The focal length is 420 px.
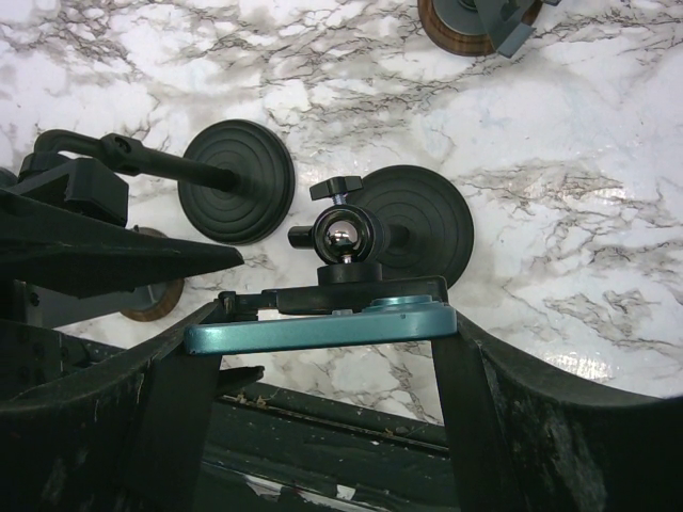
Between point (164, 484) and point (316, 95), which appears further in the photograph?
point (316, 95)

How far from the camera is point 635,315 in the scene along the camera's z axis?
0.302 metres

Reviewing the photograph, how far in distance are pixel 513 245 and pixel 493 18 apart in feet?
0.527

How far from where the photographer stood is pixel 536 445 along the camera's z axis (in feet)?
0.219

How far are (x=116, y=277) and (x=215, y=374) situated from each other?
6.4 cm

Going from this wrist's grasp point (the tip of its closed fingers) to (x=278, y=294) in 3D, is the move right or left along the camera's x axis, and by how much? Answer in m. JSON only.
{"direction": "left", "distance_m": 0.019}

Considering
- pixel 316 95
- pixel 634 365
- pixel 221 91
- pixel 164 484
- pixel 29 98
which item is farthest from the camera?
pixel 29 98

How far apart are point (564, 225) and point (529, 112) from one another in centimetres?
8.9

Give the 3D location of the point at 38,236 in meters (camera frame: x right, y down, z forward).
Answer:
(-0.097, -0.007, 0.131)

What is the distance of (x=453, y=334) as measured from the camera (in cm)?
11.1

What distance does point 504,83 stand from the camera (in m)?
0.320

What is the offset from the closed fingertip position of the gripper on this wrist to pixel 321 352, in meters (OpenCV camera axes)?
(-0.014, 0.063, 0.221)

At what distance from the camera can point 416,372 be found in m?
0.347

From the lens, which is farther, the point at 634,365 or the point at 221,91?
the point at 221,91

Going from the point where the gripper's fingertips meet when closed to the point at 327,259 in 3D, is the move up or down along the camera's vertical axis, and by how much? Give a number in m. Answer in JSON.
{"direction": "up", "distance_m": 0.019}

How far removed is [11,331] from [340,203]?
134 millimetres

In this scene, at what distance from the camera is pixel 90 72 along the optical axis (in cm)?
42.5

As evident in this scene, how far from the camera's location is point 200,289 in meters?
0.401

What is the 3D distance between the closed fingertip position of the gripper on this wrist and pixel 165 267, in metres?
0.070

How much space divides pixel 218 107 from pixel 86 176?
0.242 meters

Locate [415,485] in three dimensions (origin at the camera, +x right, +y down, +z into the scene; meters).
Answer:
(0.060, 0.192, 0.351)

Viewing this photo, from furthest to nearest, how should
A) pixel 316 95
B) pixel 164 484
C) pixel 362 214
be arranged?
pixel 316 95, pixel 362 214, pixel 164 484

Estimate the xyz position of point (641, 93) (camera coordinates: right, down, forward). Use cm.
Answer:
(21.2, -11.8, 29.5)

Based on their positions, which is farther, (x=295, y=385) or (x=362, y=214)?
(x=295, y=385)

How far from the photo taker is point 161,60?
402 mm

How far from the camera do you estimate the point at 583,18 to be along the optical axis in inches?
11.94

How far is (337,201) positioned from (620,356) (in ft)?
0.850
